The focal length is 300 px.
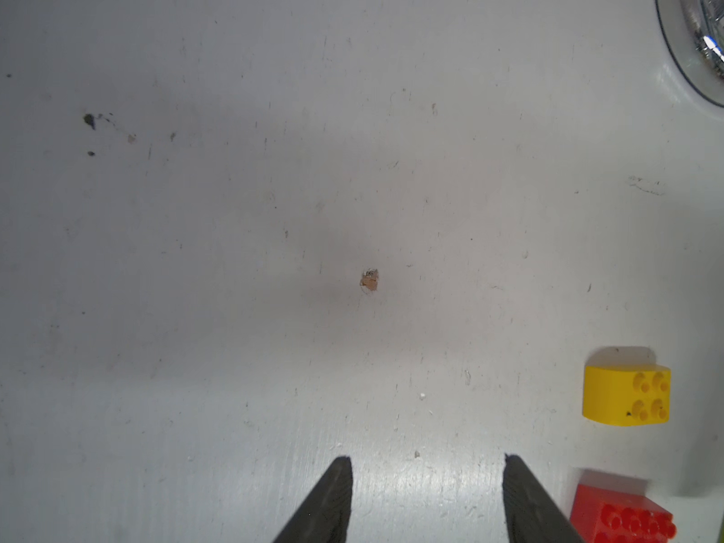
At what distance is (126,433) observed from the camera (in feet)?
0.481

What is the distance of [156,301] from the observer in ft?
0.494

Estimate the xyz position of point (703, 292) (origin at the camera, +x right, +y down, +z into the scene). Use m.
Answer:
(0.260, 0.014, 0.193)

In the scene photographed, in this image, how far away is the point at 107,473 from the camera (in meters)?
0.145

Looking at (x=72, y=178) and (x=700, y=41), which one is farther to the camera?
(x=700, y=41)

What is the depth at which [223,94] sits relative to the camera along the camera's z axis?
159mm

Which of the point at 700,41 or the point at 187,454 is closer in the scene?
the point at 187,454

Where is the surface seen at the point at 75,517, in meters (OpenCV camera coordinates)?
(-0.119, 0.097, 0.143)

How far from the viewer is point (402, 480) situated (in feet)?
0.523

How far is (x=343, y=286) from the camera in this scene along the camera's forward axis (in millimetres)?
161

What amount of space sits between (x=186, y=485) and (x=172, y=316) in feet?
0.238

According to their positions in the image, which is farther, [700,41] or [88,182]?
[700,41]

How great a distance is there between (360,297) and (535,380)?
119 mm

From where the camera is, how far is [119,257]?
0.150 metres

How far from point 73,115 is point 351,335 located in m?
0.146

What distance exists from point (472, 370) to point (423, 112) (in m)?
0.140

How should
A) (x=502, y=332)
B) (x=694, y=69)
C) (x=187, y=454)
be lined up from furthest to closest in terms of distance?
(x=694, y=69) > (x=502, y=332) > (x=187, y=454)

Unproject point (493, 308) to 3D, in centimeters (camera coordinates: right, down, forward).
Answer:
(8.0, 2.1, 17.1)

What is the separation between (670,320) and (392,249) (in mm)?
212

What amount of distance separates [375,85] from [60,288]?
166mm

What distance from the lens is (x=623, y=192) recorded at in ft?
0.612

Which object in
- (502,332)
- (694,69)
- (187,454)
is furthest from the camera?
(694,69)

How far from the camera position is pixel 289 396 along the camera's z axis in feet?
0.508
